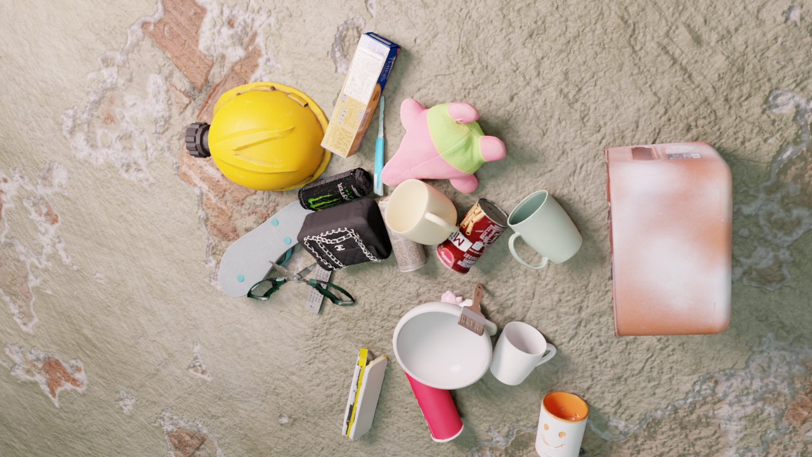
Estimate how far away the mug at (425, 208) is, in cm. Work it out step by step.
Edges: (383, 214), (457, 215)
Physical size across the line of sight ≈ 12.4 cm
Apparent size = √((457 − 383)² + (215 − 214)²) = 74 px
Focal length ≈ 580 px
Depth = focal length × physical size ÷ apparent size = 580 × 12.4 ÷ 74 = 97.2 cm
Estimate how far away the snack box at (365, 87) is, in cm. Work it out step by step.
Edges: (382, 37), (335, 153)
Physical size across the line of sight ≈ 21.2 cm
Apparent size = √((382 − 335)² + (153 − 37)²) = 125 px
Depth = focal length × physical size ÷ apparent size = 580 × 21.2 ÷ 125 = 98.4 cm
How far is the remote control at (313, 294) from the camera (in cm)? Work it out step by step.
Edges: (323, 268), (310, 312)
Physical size across the line of sight ≈ 9.1 cm
Apparent size = √((323 − 310)² + (312 − 268)²) = 46 px
Depth = focal length × physical size ÷ apparent size = 580 × 9.1 ÷ 46 = 114.7 cm
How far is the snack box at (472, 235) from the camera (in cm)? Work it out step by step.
Edges: (498, 206), (446, 266)
Physical size across the line of sight ≈ 13.7 cm
Apparent size = √((498 − 446)² + (266 − 206)²) = 79 px
Depth = focal length × physical size ÷ apparent size = 580 × 13.7 ÷ 79 = 100.6 cm
